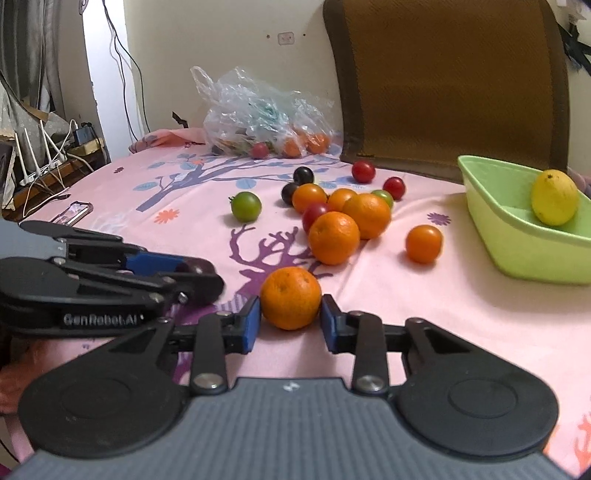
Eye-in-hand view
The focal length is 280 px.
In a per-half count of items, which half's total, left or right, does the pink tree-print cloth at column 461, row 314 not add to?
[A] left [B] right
[A] left
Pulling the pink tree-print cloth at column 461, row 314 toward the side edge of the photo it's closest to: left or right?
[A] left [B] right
[B] right
